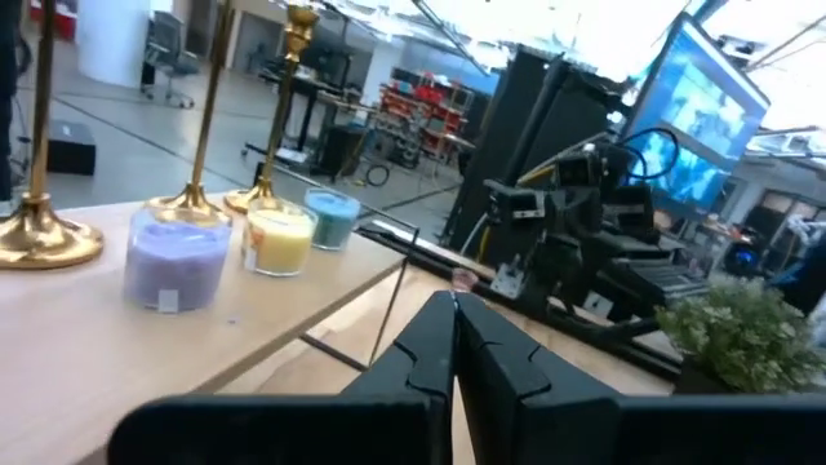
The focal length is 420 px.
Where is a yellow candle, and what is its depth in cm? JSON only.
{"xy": [282, 225], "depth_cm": 30.9}
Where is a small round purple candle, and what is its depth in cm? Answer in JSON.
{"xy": [176, 252], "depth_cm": 22.9}
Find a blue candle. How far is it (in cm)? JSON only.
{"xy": [337, 208], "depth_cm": 39.3}
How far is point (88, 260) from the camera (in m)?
0.255
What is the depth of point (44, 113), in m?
0.224
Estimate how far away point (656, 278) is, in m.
1.025
